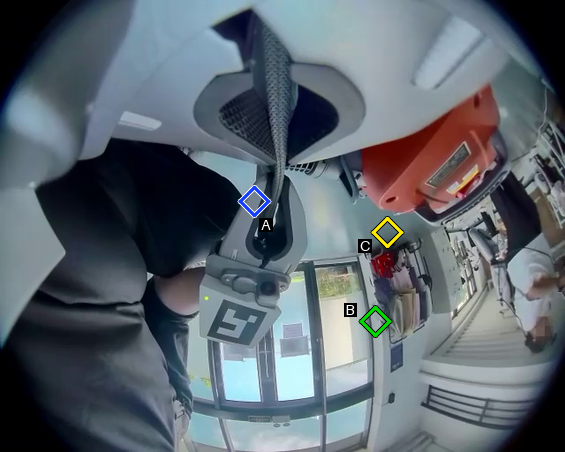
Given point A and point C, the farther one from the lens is point C.
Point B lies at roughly 1.382 meters from the camera.
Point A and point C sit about 1.571 meters from each other.
